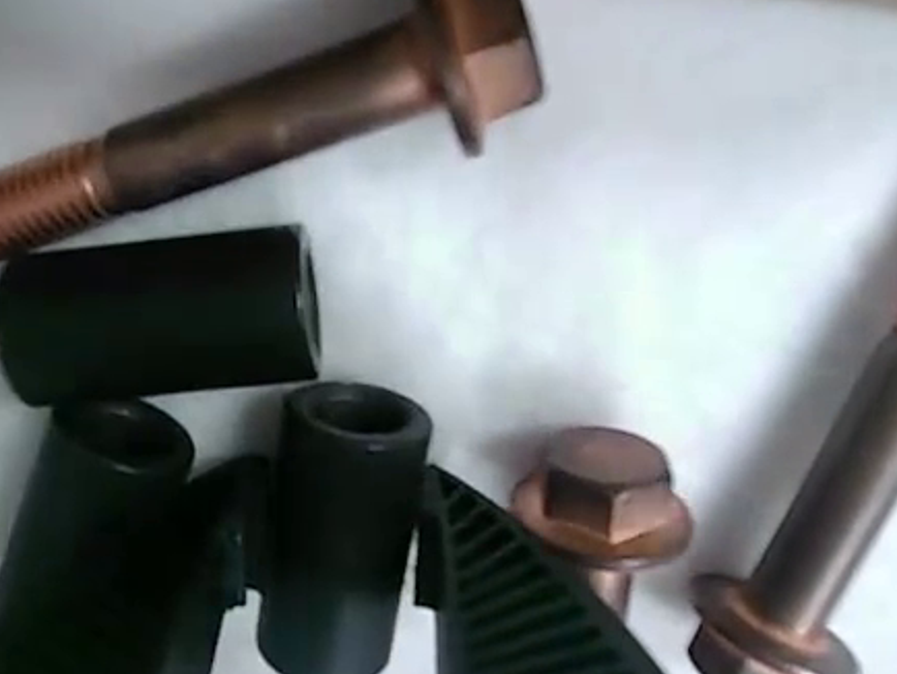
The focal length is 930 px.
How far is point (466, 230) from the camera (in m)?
0.125
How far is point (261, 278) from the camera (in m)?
0.118
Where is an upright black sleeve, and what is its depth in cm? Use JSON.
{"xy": [339, 530], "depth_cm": 12.3}
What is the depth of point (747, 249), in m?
0.123
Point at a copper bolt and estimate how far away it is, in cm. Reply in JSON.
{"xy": [244, 120], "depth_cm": 11.2}
